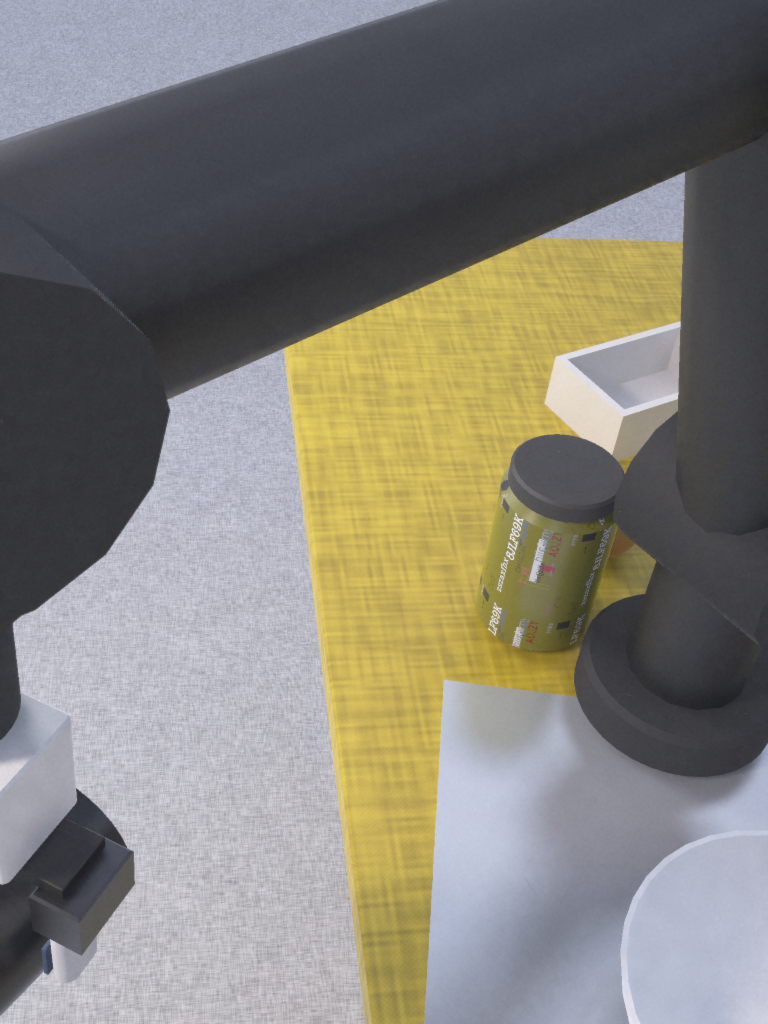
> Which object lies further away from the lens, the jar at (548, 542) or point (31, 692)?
point (31, 692)
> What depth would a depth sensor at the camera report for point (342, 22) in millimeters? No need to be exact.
about 3927 millimetres
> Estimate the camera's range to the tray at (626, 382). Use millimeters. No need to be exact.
about 1071 millimetres
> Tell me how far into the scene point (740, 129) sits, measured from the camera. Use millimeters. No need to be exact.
about 401 millimetres
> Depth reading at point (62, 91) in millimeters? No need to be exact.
about 3330 millimetres
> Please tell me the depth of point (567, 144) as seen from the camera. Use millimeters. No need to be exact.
about 353 millimetres
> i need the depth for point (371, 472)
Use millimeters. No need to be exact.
about 947 millimetres
